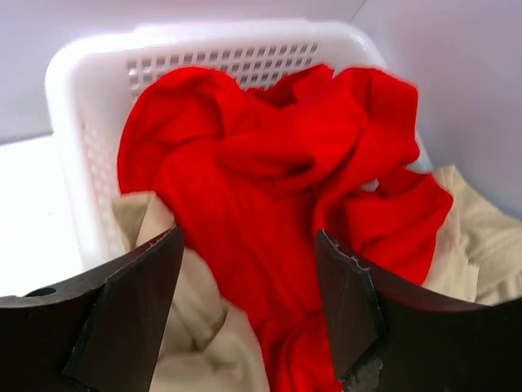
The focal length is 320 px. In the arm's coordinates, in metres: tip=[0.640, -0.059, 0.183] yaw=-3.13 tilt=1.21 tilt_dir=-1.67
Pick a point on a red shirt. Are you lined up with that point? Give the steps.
Red shirt: at (261, 163)
Going straight down, the gripper lands at: (219, 258)
Offset right in the picture ~ 0.020 m
Offset up in the picture ~ 0.061 m
Picture right, in the arm's axes = (cos(yaw), sin(yaw)) = (cos(-3.13), sin(-3.13)) = (-1.000, -0.012)
Picture up, in the arm's axes = (-sin(yaw), cos(yaw)) = (0.012, -1.000)
Move = offset right * picture right + offset up * picture up = 0.020 * (-1.000, -0.012) + 0.061 * (0.012, -1.000) = (-0.019, -0.061) m
Goal = tip + move = (0.640, -0.059) + (-0.019, -0.061) = (0.621, -0.120) m
Length of the move = sqrt((-0.019)**2 + (-0.061)**2) = 0.064 m
Lined up (within 0.02 m)? 0.064 >= 0.02, so no
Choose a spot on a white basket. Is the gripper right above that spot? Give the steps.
White basket: at (89, 73)
Going straight down, the gripper lands at: (219, 258)
Offset right in the picture ~ -0.096 m
Offset up in the picture ~ 0.111 m
Picture right, in the arm's axes = (cos(yaw), sin(yaw)) = (cos(-3.13), sin(-3.13)) = (-1.000, -0.012)
Picture up, in the arm's axes = (-sin(yaw), cos(yaw)) = (0.012, -1.000)
Move = offset right * picture right + offset up * picture up = -0.096 * (-1.000, -0.012) + 0.111 * (0.012, -1.000) = (0.097, -0.110) m
Goal = tip + move = (0.640, -0.059) + (0.097, -0.110) = (0.737, -0.169) m
Length of the move = sqrt(0.097**2 + (-0.110)**2) = 0.147 m
Lined up (within 0.02 m)? 0.147 >= 0.02, so no
